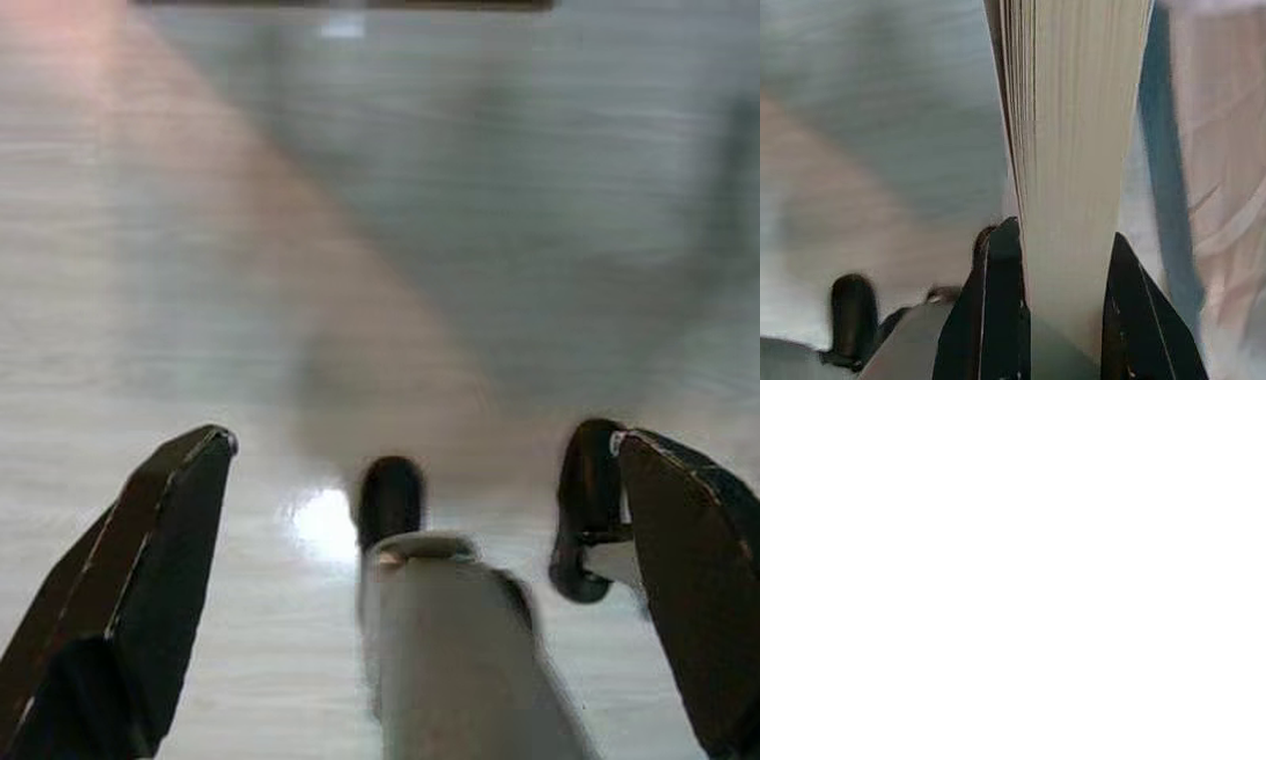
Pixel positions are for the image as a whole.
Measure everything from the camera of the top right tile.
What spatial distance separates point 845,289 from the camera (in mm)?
675

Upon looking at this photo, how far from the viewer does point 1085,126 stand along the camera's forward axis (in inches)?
2.54

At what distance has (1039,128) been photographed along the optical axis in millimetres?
65

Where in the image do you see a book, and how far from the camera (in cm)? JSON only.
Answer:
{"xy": [1072, 72], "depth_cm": 6.2}

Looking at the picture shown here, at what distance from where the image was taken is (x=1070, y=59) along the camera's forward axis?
62 mm

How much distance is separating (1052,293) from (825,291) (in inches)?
26.86

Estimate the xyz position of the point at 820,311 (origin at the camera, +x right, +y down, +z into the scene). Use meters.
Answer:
(-0.277, 0.174, 0.684)

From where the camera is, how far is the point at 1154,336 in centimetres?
7.0

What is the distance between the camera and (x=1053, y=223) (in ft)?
0.226

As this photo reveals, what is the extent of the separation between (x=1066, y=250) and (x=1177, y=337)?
0.021 metres

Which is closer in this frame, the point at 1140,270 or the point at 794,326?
the point at 1140,270

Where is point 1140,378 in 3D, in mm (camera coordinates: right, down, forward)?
(18, 26, 66)

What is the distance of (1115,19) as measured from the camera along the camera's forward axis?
6.0 cm

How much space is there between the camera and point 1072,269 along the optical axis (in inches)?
2.84

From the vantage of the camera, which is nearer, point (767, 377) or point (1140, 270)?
point (1140, 270)

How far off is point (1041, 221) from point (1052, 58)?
2.3cm

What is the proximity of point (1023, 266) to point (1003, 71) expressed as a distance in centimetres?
3.0
